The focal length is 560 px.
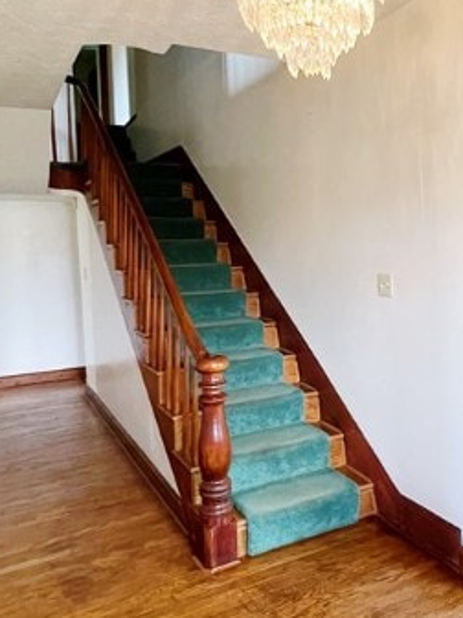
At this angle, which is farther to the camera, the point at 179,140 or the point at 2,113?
the point at 179,140

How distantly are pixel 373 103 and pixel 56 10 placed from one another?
4.99 feet

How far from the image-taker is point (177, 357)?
3198 mm

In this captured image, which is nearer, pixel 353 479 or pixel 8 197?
pixel 353 479

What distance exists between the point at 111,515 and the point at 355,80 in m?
2.75

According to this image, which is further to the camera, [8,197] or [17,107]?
[8,197]

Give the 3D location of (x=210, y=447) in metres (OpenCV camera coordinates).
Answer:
(-0.07, 0.64, 2.70)

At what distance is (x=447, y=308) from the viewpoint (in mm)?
2368

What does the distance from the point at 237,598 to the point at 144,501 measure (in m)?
1.19

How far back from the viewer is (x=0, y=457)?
4552mm

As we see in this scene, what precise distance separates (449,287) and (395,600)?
4.38 feet

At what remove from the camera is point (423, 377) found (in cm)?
258

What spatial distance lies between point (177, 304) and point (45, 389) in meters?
4.14

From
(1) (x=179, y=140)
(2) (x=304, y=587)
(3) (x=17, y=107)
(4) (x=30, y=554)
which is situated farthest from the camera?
(1) (x=179, y=140)

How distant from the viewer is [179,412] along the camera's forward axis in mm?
3202

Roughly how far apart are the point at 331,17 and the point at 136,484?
10.5 feet

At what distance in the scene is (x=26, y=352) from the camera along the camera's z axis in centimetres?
699

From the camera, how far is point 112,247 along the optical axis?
14.5 ft

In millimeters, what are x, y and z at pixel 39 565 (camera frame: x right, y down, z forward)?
(-873, 1216, 2945)

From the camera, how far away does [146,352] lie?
3762 mm

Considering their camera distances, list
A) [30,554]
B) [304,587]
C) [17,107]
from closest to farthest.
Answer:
[304,587] < [30,554] < [17,107]

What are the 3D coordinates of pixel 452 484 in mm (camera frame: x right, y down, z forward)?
(1019, 795, 2450)

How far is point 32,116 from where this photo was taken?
168 inches
